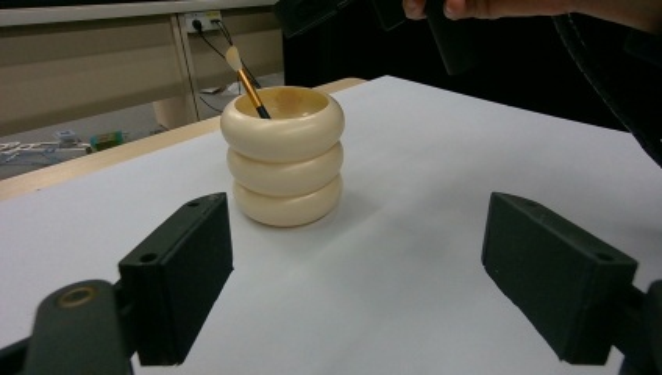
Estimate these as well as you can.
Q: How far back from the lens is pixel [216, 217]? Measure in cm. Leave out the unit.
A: 9.1
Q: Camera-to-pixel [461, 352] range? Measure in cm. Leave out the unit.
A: 20.6
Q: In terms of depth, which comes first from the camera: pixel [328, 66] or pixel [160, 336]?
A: pixel [160, 336]
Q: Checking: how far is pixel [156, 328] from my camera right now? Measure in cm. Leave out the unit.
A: 6.8
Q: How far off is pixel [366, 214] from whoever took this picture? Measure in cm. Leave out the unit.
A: 31.9
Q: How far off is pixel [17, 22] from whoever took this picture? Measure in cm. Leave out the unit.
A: 121.1
